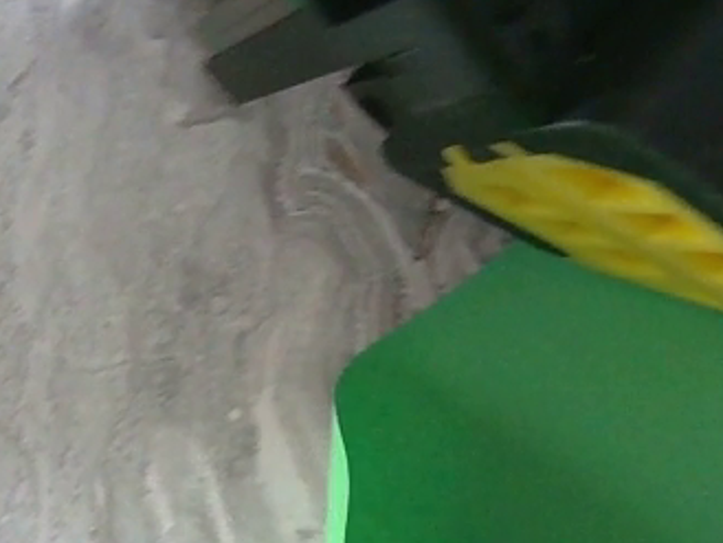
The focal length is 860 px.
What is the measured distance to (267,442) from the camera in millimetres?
155

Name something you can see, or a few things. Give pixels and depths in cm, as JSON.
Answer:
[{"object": "paper", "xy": [684, 528], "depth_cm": 12.9}]

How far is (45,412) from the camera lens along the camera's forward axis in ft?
0.565

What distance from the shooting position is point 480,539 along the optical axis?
0.136 m

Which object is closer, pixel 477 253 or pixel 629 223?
pixel 629 223

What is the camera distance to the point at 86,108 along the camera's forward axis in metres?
0.210

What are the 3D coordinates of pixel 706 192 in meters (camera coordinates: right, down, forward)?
(0.037, -0.008, 0.094)

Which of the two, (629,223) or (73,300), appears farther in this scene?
(73,300)

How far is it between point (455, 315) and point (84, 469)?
0.255ft

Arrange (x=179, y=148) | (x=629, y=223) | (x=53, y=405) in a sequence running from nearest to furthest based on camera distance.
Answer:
(x=629, y=223) < (x=53, y=405) < (x=179, y=148)

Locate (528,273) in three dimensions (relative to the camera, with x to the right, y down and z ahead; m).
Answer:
(0.030, 0.001, 0.156)

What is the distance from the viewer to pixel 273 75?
12.4 cm

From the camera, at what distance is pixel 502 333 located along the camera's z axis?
0.499 ft

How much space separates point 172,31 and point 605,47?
143mm

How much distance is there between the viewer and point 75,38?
0.223m

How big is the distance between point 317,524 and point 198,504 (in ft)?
0.077

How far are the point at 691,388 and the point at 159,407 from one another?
9.7 cm

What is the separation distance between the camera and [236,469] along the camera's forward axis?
0.155 metres
